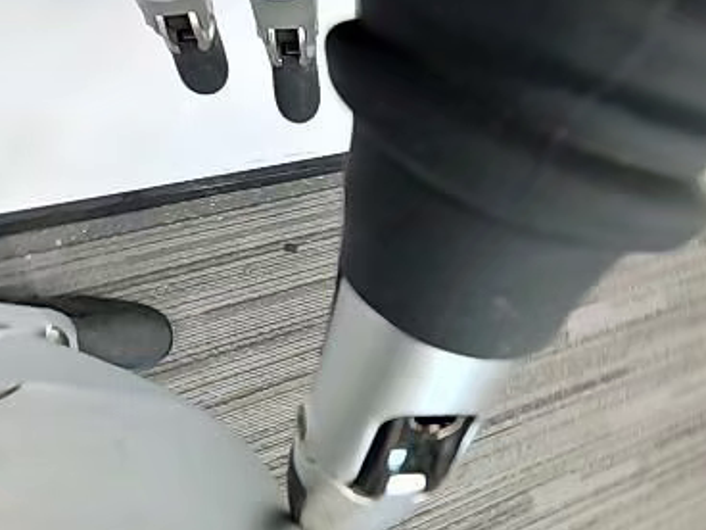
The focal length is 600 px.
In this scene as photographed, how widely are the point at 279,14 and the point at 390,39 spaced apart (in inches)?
3.95

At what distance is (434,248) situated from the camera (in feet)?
0.242

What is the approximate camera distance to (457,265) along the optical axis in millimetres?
74

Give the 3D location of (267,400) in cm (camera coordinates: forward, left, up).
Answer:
(62.0, 8.8, -14.0)

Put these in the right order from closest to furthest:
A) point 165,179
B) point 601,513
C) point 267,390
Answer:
point 165,179
point 267,390
point 601,513

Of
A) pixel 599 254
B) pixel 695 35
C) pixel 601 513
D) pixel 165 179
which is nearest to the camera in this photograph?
pixel 695 35

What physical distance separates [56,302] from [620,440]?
27.32 inches

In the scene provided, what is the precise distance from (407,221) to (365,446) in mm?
46

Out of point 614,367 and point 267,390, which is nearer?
point 267,390

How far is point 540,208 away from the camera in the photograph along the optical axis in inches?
2.34

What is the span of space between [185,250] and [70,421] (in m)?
0.500

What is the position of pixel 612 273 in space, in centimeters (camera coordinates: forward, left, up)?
(79.0, -33.6, -1.1)

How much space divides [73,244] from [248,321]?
0.181m

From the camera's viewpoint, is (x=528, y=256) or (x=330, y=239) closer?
(x=528, y=256)

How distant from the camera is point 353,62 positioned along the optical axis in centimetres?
6.5

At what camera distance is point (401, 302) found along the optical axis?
3.18 inches

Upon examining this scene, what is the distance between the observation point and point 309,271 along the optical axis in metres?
0.640

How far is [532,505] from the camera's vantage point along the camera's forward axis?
740 mm

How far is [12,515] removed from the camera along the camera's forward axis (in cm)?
10.3

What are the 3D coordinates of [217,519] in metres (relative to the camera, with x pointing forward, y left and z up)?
(0.123, 0.028, -0.052)

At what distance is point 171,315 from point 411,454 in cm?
51.8

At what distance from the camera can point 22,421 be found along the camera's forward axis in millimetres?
99

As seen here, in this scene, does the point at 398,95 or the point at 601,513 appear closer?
the point at 398,95
